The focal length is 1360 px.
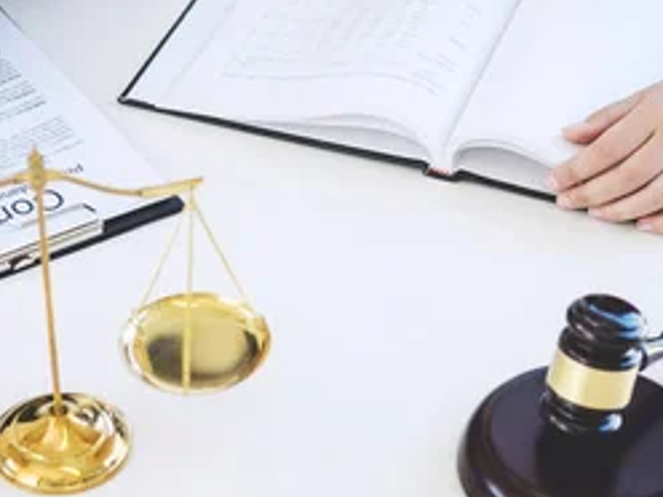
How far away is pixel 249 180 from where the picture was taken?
105 cm

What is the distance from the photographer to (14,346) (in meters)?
0.92

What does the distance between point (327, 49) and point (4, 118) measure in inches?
10.6

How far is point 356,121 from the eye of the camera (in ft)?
3.49

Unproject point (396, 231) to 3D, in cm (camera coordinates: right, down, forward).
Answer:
(5, -1, 101)

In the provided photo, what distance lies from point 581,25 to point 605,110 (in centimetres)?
13

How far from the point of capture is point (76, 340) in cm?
93

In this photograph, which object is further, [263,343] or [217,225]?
[217,225]

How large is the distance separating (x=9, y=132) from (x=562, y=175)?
43 centimetres

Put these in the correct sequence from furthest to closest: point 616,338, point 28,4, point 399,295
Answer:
point 28,4, point 399,295, point 616,338

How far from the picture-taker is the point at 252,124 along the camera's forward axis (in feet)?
3.57

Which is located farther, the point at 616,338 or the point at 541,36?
the point at 541,36

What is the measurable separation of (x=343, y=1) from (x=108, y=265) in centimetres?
35

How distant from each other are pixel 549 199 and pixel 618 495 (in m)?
0.29

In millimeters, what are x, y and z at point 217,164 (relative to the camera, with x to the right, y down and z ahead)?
(-90, -66, 1063)

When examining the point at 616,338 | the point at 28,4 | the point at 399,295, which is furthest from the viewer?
the point at 28,4

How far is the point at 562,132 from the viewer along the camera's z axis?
3.39 feet

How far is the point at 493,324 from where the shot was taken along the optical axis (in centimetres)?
95

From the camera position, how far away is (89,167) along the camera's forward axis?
1040 mm

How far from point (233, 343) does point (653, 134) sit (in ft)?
1.21

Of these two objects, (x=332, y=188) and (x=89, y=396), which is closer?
(x=89, y=396)

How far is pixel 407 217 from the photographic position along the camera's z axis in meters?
1.02

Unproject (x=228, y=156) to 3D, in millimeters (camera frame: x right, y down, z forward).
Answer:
(-82, -73, 1071)
